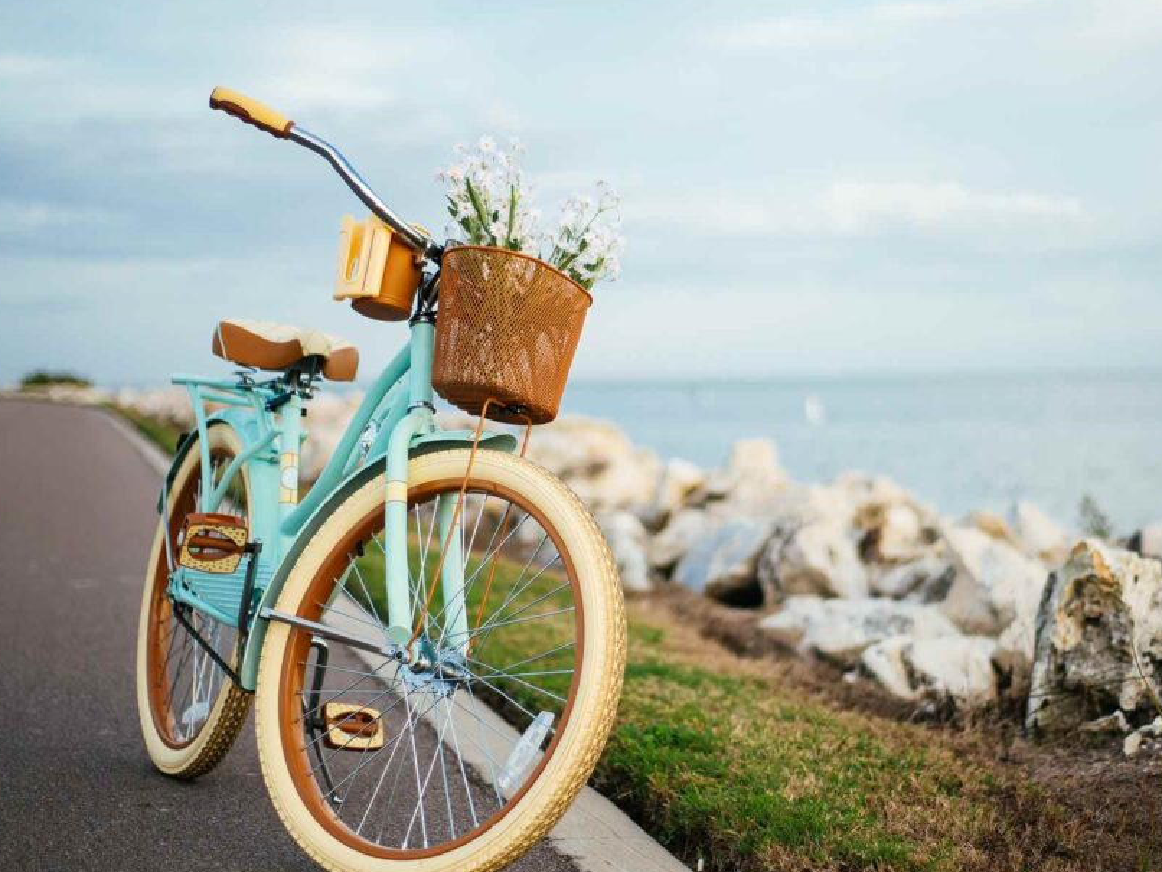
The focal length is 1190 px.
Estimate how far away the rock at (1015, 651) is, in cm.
539.8
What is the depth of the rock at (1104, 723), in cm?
455.1
